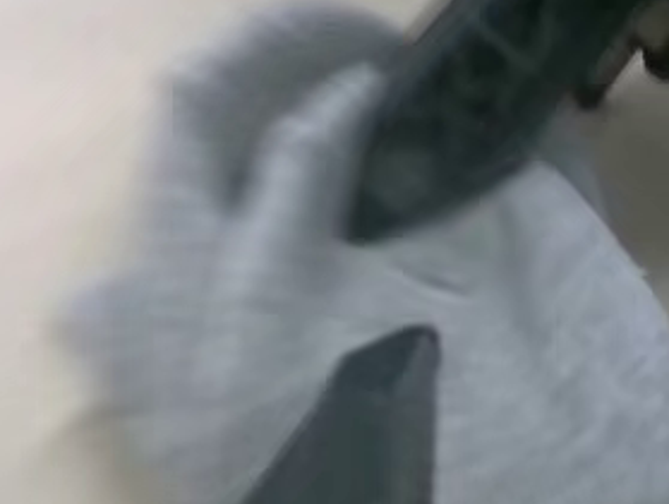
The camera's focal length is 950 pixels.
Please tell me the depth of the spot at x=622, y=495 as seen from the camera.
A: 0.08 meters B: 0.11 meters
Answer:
B
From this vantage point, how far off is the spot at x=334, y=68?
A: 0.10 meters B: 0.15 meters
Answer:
B
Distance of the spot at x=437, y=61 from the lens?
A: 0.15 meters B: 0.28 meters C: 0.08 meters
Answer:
A
